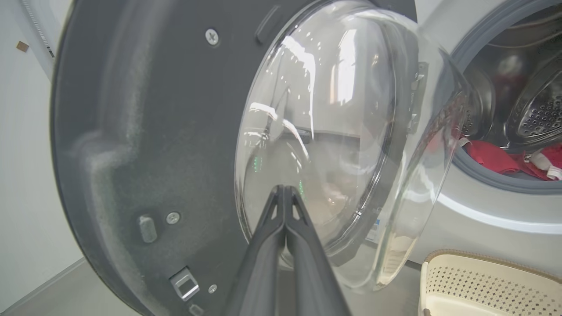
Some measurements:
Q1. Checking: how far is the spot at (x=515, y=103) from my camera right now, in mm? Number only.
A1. 356

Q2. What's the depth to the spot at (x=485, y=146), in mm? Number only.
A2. 377

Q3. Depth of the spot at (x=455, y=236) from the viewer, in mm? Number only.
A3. 459

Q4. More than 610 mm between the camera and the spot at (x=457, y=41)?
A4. No

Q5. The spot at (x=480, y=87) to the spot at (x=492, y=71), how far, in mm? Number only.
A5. 29

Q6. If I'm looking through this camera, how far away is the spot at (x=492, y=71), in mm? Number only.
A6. 338

